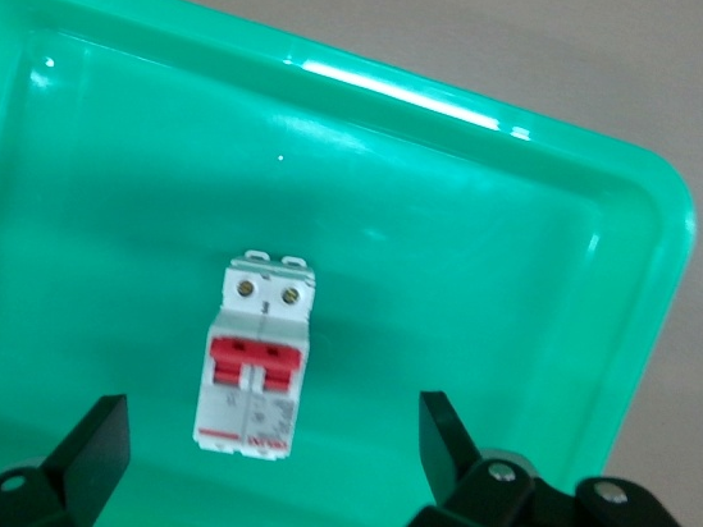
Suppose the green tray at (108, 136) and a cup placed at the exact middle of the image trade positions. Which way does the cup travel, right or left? Left.
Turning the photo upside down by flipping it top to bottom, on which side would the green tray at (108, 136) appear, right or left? Left.
